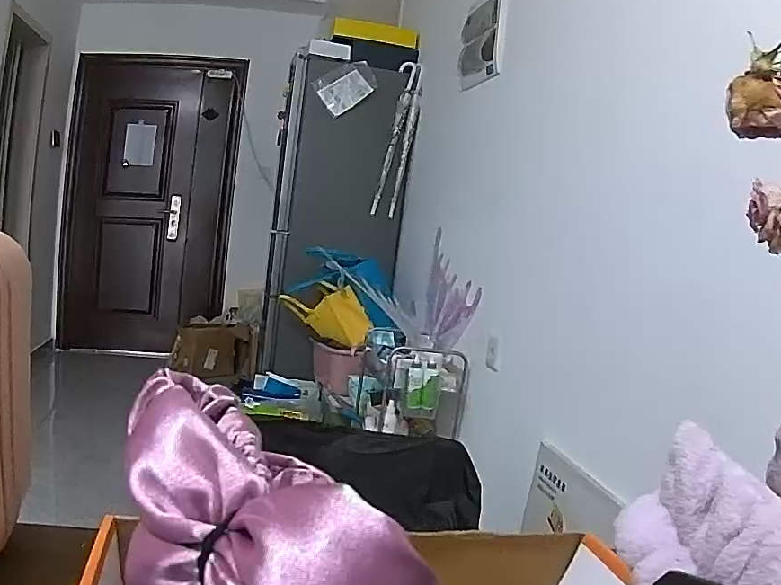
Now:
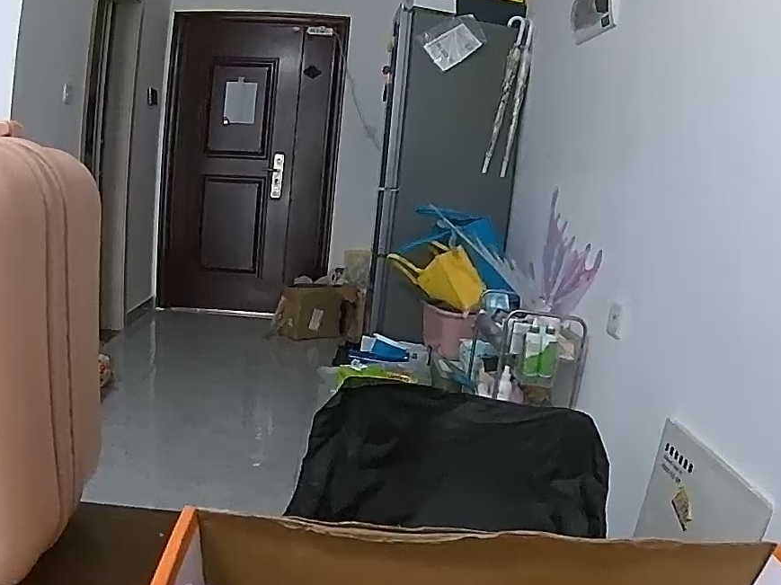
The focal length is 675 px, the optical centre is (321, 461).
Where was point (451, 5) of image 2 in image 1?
[346, 52]
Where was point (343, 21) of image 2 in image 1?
[242, 64]
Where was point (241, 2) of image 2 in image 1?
[143, 45]
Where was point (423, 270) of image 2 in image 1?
[313, 309]
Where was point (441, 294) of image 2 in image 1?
[330, 332]
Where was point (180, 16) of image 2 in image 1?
[84, 59]
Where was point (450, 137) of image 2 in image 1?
[340, 180]
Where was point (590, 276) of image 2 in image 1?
[469, 312]
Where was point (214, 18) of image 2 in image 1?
[117, 61]
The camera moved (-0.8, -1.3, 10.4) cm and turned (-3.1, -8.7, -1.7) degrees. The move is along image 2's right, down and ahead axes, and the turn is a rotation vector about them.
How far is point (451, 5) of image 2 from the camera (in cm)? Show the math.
Match in image 1: (346, 52)
Lens distortion: too large to triangulate
Depth by eye ≈ 234.0 cm
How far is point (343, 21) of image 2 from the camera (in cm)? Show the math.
Match in image 1: (242, 64)
Lens distortion: too large to triangulate
Depth by eye ≈ 380.9 cm
